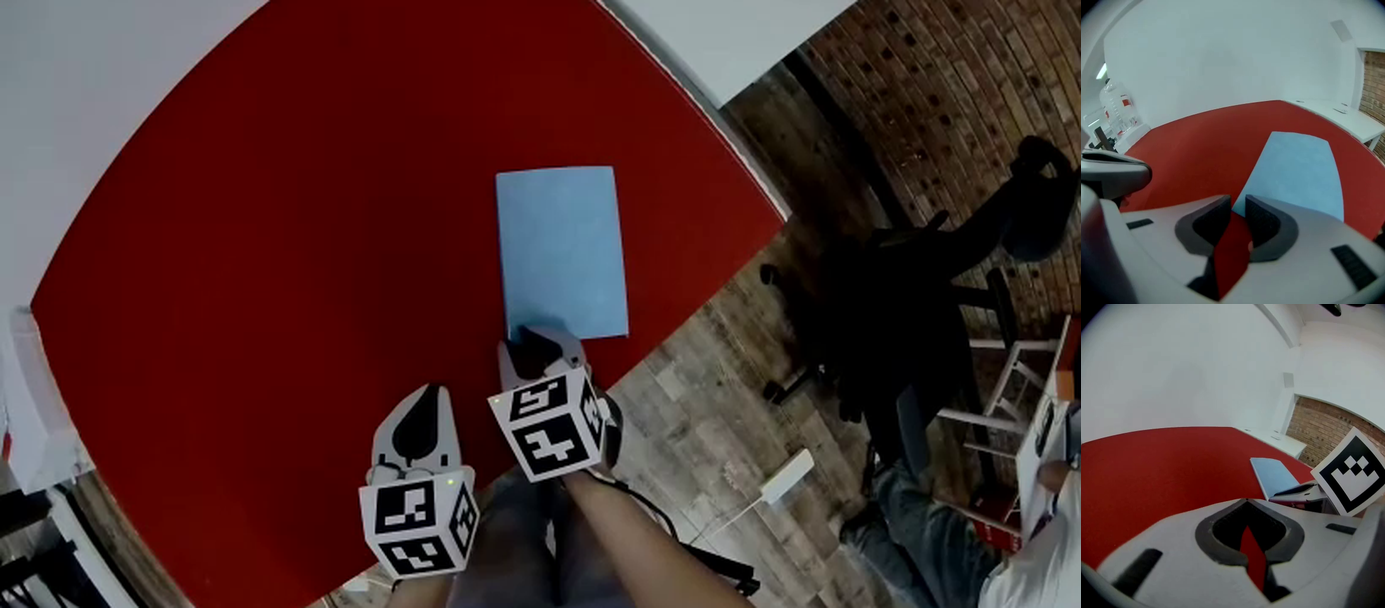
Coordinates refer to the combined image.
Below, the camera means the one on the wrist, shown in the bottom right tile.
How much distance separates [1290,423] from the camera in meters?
1.27

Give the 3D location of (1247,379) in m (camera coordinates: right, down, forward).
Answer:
(0.115, -0.698, 0.663)

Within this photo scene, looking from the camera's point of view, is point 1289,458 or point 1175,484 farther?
point 1289,458

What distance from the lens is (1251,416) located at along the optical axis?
921 mm

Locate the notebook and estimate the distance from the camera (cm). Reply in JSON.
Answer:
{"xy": [1275, 475], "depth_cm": 27.1}

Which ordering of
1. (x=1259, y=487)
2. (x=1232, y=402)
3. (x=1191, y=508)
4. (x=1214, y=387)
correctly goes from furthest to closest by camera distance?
(x=1232, y=402)
(x=1214, y=387)
(x=1259, y=487)
(x=1191, y=508)

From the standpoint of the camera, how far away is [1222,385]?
0.58m

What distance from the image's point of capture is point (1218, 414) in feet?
2.28

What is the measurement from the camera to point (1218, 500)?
0.18 m

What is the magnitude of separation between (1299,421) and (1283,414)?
1.014 ft

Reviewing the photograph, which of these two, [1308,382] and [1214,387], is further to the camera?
[1308,382]

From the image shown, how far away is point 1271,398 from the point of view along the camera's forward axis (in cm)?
96.4

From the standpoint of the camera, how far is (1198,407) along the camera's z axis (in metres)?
0.57

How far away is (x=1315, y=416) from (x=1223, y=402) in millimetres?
1329

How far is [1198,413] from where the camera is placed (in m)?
0.60

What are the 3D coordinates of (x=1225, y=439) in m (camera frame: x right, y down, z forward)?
(-0.046, -0.096, 0.507)

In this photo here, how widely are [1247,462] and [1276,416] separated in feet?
4.15

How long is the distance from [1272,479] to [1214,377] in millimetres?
729
